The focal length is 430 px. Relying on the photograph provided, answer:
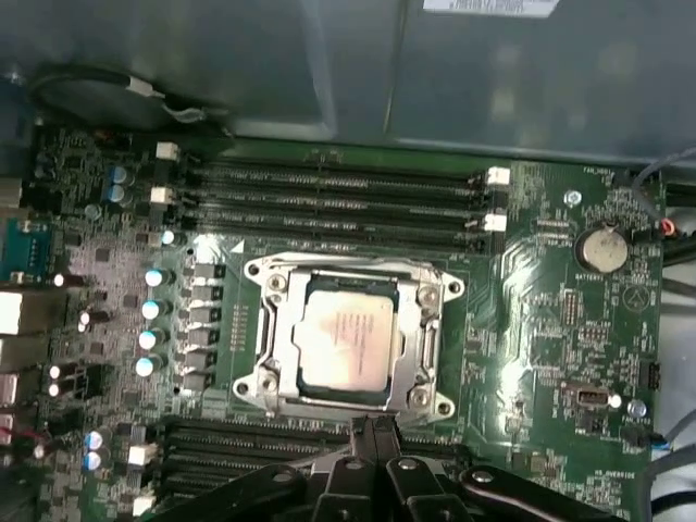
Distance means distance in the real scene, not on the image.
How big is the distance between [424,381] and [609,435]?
0.089 m

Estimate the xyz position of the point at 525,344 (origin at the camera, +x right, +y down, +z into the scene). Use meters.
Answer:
(0.083, 0.036, 0.199)

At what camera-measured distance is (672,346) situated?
0.689ft

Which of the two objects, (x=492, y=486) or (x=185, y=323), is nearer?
(x=492, y=486)

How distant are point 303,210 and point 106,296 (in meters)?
0.104

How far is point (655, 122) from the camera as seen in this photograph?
0.156m

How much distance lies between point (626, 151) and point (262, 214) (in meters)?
0.165

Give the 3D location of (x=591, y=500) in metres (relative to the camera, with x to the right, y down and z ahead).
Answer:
(0.112, 0.108, 0.195)

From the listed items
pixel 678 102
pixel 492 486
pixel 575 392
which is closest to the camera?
pixel 492 486

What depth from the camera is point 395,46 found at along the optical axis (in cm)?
12.2

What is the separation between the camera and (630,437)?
19.4cm

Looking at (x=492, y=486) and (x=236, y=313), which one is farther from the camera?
(x=236, y=313)

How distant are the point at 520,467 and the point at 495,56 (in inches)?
6.82

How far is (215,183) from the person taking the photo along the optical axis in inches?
8.05

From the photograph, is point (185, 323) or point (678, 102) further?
point (185, 323)

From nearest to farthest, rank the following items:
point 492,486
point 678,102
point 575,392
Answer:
1. point 492,486
2. point 678,102
3. point 575,392

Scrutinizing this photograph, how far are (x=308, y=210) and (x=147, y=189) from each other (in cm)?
7.9

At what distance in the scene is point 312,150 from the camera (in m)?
0.205

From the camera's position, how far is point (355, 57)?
0.427 ft

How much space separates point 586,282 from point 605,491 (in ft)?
0.313

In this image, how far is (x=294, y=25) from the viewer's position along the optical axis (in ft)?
0.387

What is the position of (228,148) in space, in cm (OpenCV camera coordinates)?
(-5.6, -5.6, 20.6)

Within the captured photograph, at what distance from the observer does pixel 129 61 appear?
148 mm
